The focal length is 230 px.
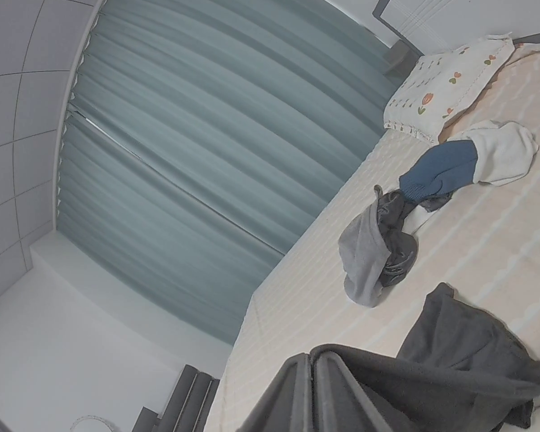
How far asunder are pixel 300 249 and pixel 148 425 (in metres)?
2.233

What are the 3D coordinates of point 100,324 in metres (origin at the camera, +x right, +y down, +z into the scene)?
(-2.085, 1.234, 2.321)

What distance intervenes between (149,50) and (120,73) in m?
0.333

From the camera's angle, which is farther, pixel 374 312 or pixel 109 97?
pixel 109 97

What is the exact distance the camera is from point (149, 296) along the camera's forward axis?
8.606 ft

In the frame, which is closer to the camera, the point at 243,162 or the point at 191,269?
the point at 243,162

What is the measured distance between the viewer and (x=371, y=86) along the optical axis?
132.2cm

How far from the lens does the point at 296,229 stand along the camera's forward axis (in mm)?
1831

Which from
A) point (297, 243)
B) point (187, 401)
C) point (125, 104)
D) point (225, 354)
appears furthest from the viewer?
point (225, 354)

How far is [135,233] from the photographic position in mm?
2229

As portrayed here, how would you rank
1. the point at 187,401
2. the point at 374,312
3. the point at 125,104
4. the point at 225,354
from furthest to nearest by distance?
the point at 225,354
the point at 187,401
the point at 125,104
the point at 374,312

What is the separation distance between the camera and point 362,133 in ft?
4.749

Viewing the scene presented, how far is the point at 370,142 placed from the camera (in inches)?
57.38

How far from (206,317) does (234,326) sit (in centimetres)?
34.6

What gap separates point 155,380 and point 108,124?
266.0 cm

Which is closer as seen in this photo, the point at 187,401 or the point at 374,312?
the point at 374,312

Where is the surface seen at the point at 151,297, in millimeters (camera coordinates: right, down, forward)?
(-1472, 956, 2621)

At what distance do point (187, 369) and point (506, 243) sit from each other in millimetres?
2924

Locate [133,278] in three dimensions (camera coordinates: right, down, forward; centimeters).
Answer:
(-164.9, 71.3, 255.1)

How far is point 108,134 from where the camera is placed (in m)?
1.845

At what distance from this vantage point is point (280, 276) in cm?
137.1

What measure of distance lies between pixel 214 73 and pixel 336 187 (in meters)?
1.186

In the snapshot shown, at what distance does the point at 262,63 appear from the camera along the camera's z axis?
1.412 meters
